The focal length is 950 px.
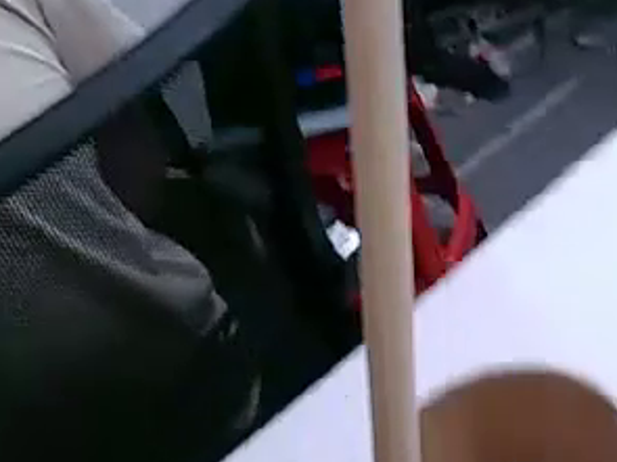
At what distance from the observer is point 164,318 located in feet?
2.135

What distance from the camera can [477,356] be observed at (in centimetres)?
49.2

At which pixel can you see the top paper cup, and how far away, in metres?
[540, 454], 0.257 metres

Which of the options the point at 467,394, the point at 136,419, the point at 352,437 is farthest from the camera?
the point at 136,419

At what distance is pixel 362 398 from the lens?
49.9 cm

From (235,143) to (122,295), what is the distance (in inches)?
4.84

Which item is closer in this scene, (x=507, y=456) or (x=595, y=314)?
(x=507, y=456)

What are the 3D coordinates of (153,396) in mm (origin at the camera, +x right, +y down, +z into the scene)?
(-107, 115, 672)

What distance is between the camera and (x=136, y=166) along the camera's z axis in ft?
1.997

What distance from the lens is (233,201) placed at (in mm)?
662

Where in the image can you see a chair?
(7,164)

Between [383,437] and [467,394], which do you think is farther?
[467,394]

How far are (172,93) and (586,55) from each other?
138.0 centimetres

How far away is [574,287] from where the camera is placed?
506 millimetres

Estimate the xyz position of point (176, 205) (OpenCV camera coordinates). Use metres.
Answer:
(-0.086, -0.016, 0.644)

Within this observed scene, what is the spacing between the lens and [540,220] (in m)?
0.555

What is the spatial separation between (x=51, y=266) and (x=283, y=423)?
0.179m

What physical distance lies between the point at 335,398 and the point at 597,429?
0.907 feet

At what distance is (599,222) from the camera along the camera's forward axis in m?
0.536
